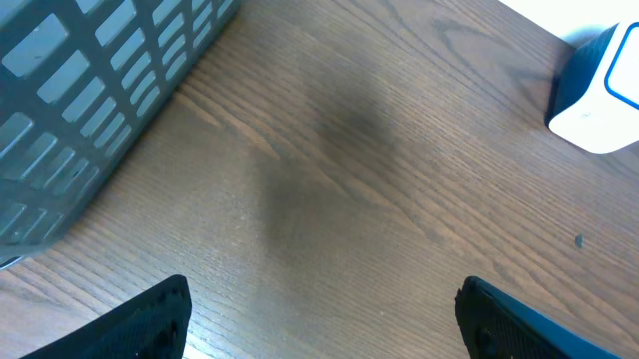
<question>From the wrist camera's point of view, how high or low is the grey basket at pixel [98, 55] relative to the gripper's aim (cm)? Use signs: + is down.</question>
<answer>-5.8</answer>
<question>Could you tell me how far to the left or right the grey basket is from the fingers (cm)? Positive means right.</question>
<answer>-10.8</answer>
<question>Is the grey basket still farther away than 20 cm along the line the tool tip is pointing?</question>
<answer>no</answer>
